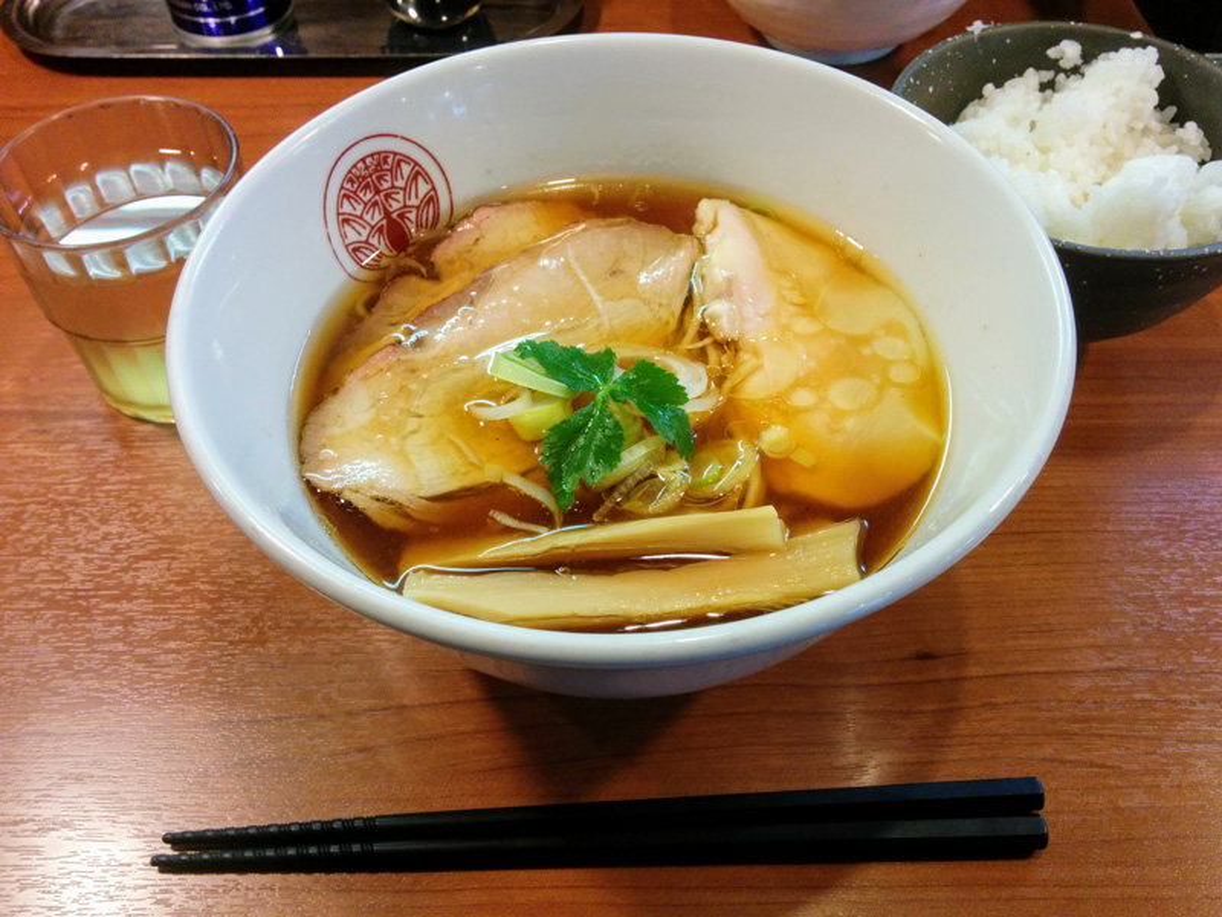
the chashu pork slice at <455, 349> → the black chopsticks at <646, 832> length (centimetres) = 13.3
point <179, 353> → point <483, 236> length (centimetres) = 11.4
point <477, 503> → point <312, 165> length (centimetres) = 9.4
